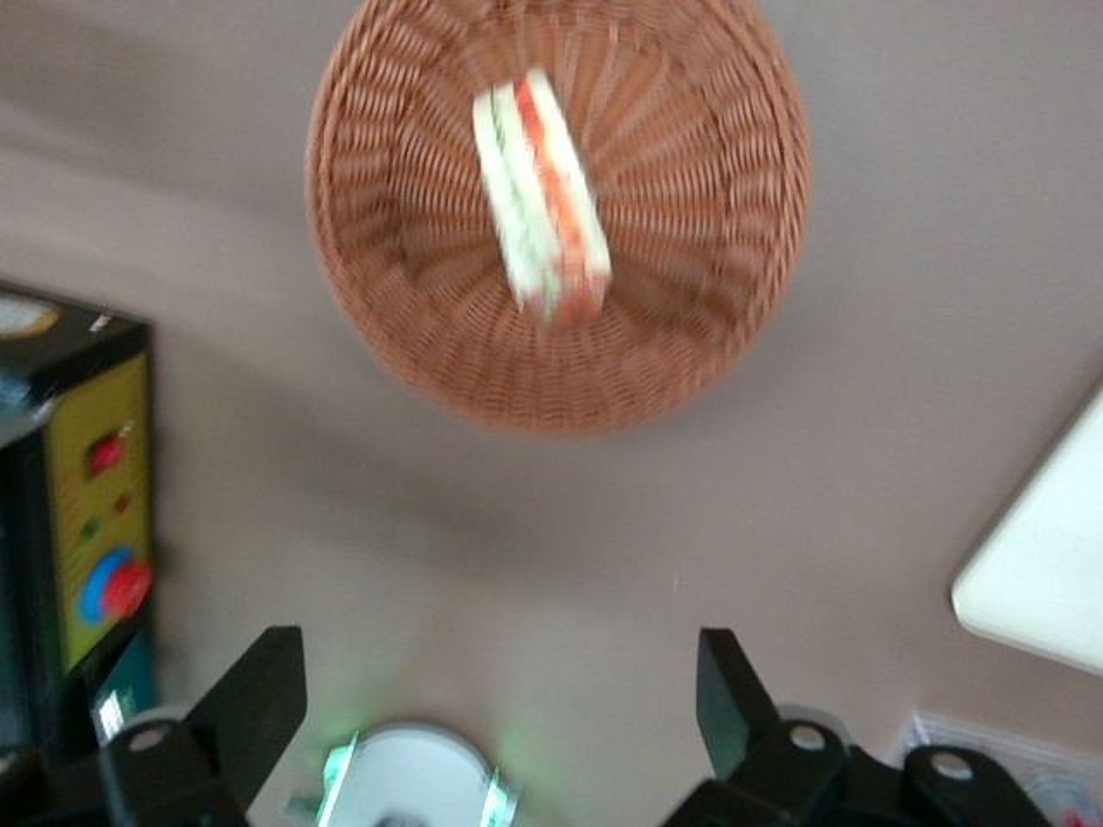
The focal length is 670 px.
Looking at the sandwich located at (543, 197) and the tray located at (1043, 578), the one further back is the tray.
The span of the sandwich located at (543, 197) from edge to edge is fifty-one millimetres.
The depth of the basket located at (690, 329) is four hundred forty-two millimetres.
